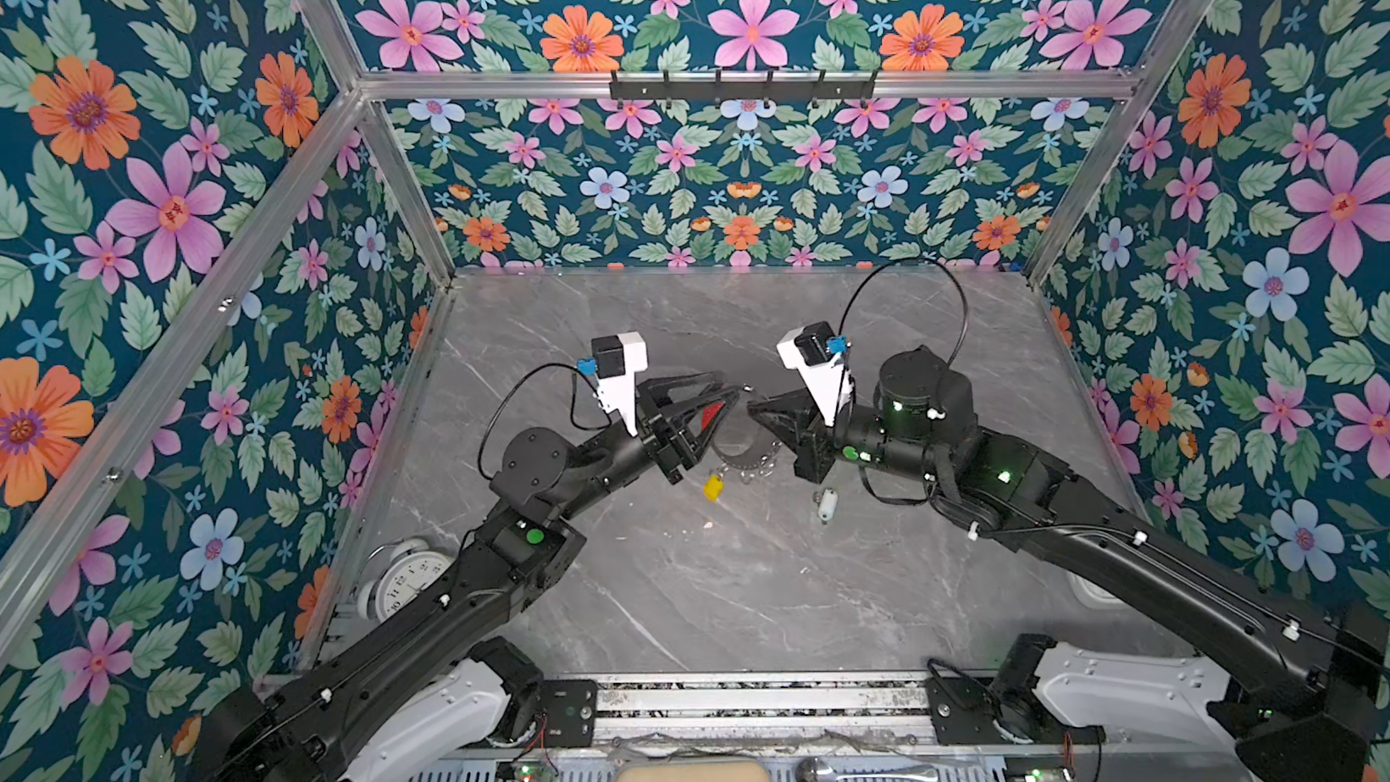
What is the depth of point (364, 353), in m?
1.02
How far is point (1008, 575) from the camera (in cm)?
86.3
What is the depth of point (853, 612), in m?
0.83
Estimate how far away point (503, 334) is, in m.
1.14
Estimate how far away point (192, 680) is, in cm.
68.3
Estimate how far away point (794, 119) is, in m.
1.02
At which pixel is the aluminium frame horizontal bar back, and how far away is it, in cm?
(373, 88), 94.5 cm
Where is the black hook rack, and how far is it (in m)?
(667, 90), 0.936 m
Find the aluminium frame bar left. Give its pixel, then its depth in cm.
(156, 397), 59.4 cm
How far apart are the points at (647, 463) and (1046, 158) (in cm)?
90.6
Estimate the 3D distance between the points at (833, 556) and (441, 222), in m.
0.91
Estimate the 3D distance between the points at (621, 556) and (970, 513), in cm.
54.3
